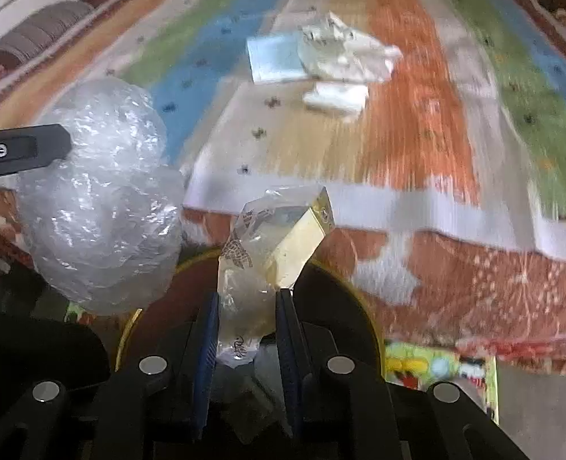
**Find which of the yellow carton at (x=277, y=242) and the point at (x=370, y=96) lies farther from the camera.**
the point at (x=370, y=96)

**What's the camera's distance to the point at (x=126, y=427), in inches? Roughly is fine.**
2 inches

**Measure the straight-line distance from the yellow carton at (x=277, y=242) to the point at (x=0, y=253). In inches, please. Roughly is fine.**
34 inches

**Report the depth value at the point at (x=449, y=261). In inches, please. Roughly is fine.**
11 inches

